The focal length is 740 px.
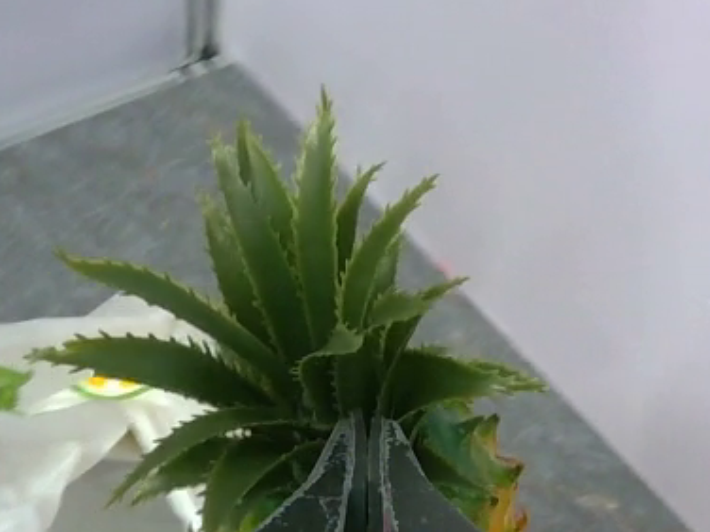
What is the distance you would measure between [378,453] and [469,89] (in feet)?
1.749

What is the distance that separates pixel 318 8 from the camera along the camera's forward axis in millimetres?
723

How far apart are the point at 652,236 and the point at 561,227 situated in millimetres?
82

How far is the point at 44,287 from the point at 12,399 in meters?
0.294

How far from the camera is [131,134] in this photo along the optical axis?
77.3 centimetres

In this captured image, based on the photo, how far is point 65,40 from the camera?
0.791 m

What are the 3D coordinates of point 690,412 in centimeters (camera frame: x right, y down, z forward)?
(26.8, 11.7, 57.1)

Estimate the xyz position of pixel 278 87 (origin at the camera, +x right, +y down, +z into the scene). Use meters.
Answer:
(-0.083, -0.194, 0.834)

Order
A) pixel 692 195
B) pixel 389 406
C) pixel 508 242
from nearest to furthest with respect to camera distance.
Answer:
pixel 389 406, pixel 692 195, pixel 508 242

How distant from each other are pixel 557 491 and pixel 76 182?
1.739 feet

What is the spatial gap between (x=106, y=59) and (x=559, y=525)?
67.0 centimetres

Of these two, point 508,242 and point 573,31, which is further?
point 508,242

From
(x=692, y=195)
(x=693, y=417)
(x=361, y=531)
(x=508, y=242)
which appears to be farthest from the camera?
(x=508, y=242)

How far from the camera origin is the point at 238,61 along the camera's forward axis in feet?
2.852

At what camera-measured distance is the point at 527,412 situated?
26.00 inches

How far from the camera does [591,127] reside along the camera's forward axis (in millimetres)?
536

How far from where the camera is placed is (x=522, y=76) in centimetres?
56.7

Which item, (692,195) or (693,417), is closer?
(692,195)

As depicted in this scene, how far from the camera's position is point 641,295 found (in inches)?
22.18

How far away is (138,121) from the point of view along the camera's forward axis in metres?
0.785

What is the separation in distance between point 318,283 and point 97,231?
580 mm

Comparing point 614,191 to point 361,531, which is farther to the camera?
point 614,191

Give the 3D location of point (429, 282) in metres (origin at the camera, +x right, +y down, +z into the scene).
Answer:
(0.074, 0.017, 0.728)
